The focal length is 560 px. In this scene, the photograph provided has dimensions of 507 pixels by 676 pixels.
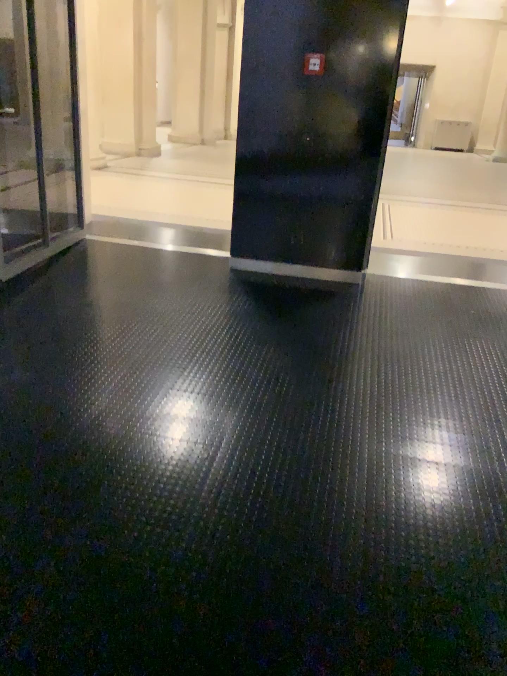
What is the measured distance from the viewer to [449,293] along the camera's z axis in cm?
421

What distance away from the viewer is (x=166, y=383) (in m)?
2.78

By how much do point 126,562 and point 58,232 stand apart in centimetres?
349

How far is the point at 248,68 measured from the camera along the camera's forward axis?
3.87m

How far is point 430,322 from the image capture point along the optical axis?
3637 mm

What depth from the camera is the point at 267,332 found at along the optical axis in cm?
338

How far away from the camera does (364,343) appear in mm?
3314

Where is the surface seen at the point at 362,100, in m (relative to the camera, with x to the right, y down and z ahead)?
(0.75, -1.57, 3.83)

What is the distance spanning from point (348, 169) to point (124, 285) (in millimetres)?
1792

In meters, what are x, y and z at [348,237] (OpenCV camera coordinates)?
(0.73, -0.70, 4.25)

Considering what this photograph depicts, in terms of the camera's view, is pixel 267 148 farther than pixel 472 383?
Yes

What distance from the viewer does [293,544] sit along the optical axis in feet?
6.21

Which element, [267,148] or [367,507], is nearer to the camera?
[367,507]

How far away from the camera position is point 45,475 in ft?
7.00

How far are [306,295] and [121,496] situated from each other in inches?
89.6

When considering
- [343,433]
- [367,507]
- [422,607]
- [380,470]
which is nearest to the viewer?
[422,607]

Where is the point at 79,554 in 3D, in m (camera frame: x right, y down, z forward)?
(-0.56, 0.72, 1.80)

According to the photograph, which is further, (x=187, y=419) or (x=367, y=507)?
(x=187, y=419)

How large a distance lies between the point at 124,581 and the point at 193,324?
6.13ft

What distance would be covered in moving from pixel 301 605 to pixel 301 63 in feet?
10.9

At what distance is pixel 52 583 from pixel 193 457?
735mm

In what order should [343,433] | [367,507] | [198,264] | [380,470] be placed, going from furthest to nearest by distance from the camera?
[198,264] → [343,433] → [380,470] → [367,507]

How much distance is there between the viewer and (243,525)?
1.95 metres
